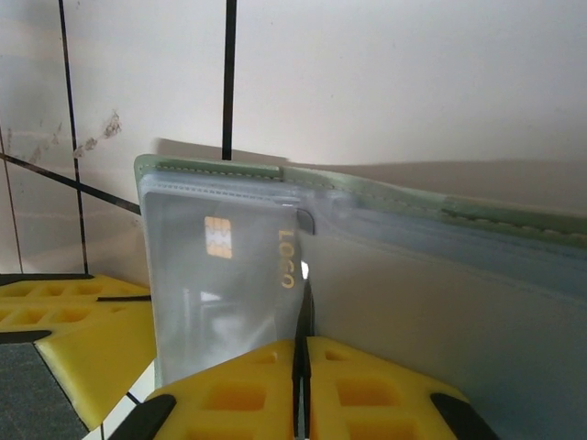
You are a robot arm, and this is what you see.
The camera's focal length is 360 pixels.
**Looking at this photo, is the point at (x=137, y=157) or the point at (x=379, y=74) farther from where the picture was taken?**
The point at (x=137, y=157) is more distant.

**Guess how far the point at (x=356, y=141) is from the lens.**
0.080m.

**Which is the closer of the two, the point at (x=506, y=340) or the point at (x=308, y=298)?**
Should be the point at (x=506, y=340).

